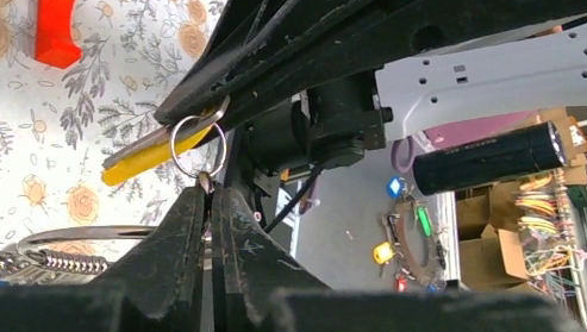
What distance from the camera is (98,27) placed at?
16.08 inches

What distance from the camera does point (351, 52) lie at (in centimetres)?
14.5

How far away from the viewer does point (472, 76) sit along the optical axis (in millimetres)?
435

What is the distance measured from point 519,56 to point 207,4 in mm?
307

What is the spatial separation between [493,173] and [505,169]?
0.02 m

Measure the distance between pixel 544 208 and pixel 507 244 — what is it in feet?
1.99

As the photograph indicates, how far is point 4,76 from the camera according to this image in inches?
12.94

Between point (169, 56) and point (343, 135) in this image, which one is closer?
point (343, 135)

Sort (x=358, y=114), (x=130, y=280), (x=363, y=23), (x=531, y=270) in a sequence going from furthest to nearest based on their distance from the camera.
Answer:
(x=531, y=270) > (x=358, y=114) > (x=363, y=23) > (x=130, y=280)

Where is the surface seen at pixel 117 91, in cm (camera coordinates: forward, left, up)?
(41.1, 14.8, 6.3)

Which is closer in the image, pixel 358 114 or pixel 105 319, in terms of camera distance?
pixel 105 319

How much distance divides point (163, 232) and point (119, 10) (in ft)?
1.27

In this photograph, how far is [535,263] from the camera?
9.874ft

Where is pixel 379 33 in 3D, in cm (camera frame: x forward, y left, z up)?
(14.2, -2.3, 3.6)

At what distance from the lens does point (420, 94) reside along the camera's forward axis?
441 mm

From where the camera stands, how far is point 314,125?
45.9 cm

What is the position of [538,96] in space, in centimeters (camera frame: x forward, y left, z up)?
(42.7, -19.0, 5.5)

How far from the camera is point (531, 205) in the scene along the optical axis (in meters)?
3.28

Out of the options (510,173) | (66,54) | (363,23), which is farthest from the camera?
(510,173)

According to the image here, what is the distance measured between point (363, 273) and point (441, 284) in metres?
0.22

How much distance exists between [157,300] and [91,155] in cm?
33.5

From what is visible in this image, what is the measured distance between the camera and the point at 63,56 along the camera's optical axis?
0.35m

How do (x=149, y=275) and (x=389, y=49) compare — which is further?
(x=389, y=49)
